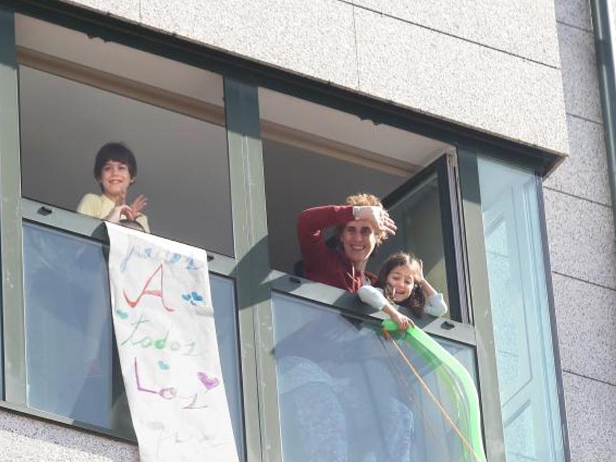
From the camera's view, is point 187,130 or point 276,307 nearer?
point 276,307

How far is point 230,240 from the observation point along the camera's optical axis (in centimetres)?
1782

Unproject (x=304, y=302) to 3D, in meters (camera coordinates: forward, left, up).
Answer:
(14.02, 0.02, -0.40)

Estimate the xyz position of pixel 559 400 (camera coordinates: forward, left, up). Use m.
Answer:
(14.88, -1.48, -1.00)

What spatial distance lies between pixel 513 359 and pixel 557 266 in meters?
1.34

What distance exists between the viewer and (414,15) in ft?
49.7

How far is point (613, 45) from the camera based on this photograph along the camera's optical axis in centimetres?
1683

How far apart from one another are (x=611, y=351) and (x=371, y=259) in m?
1.62

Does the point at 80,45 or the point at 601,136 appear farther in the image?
the point at 601,136

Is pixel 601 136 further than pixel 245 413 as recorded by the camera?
Yes

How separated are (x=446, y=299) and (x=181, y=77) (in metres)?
2.09

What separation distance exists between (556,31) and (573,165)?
3.20ft

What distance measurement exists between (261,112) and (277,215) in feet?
12.6

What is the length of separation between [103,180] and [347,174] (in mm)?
3353

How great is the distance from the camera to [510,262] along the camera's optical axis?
49.5 ft

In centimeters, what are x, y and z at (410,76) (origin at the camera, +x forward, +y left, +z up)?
(1494, -61, 92)

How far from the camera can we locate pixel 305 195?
18051 mm

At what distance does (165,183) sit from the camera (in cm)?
1789

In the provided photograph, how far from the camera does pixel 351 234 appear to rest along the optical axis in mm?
14734

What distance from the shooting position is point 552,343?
15030mm

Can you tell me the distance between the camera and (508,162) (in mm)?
15317
